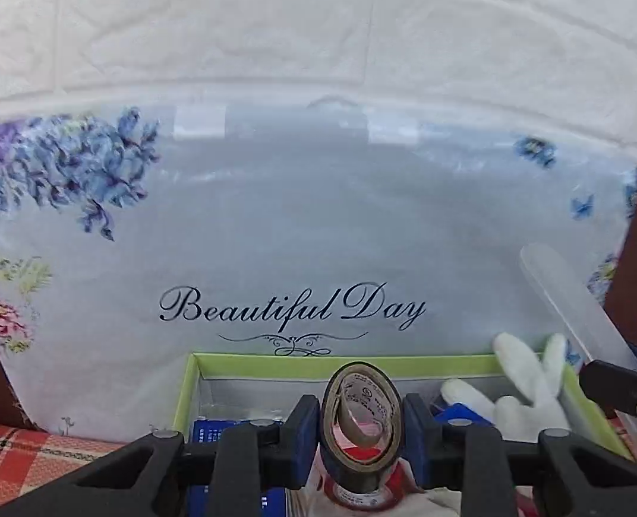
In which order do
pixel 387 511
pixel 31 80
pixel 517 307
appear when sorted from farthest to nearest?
pixel 517 307, pixel 31 80, pixel 387 511

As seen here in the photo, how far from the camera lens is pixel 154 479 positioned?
75 mm

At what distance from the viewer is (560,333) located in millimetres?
300

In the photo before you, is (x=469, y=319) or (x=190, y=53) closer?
(x=190, y=53)

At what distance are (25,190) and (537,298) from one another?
354 mm

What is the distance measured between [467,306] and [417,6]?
0.650 ft

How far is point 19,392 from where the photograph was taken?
0.30m

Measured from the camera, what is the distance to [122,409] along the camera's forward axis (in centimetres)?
31.2

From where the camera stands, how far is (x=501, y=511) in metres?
0.06

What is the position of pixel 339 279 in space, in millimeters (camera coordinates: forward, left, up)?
(272, -13, -13)

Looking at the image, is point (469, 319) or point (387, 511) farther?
point (469, 319)

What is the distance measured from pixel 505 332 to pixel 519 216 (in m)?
0.09

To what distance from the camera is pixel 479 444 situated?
88 mm

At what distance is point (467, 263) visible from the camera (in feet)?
0.89

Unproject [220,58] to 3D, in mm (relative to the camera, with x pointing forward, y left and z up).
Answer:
(237, 59, 118)

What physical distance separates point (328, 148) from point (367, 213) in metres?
0.04

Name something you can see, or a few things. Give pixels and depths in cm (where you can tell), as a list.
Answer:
- tape roll (363, 430)
- white glove (531, 388): 27.8 cm
- white brick wall (368, 14): 23.0 cm
- green-rimmed box (344, 361)
- floral bag (296, 228): 25.8 cm

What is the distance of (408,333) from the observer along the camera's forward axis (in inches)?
11.50
